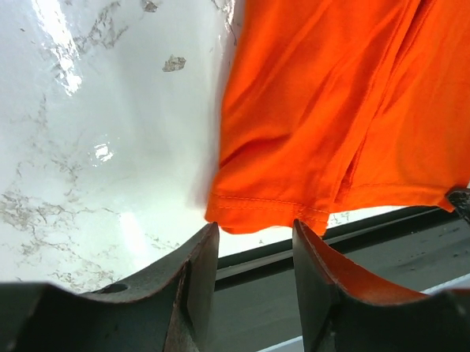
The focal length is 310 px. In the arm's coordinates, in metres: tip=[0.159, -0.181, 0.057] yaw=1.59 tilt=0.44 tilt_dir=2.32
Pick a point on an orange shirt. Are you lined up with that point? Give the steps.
Orange shirt: at (340, 102)
Going straight down, the gripper lands at: (229, 183)
Error right in the image ≈ 0.070 m
Error up in the image ≈ 0.040 m
Image right, in the arm's axes = (cos(yaw), sin(yaw)) = (cos(1.59), sin(1.59)) = (-0.019, 1.000)
Image up, in the arm's axes = (-sin(yaw), cos(yaw)) = (-1.000, -0.019)
Move = error right · image right + error up · image up = 0.070 · (-0.019, 1.000) + 0.040 · (-1.000, -0.019) = (-0.041, 0.069) m
Goal = tip + move = (0.159, -0.181) + (-0.041, 0.069) = (0.118, -0.112) m
Length of the move = √((-0.041)² + 0.069²) = 0.080 m
Lined up (within 0.02 m)? 0.080 ≥ 0.02, so no
